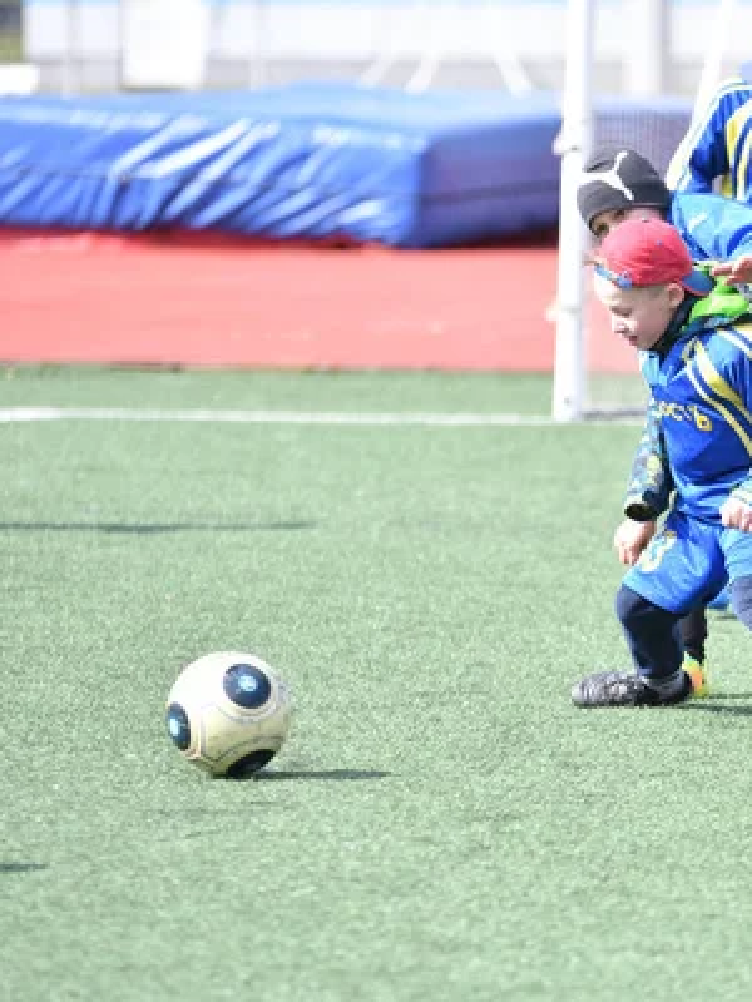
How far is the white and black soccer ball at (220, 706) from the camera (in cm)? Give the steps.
Edge pixels: (228, 651), (228, 778)
True span ≈ 27.7 cm
Span in the image = 778 − 651 = 127 px
Focal length ≈ 4790 px
Distance = focal length × true span / span in the image = 4790 × 27.7 / 127 = 1044.7 cm
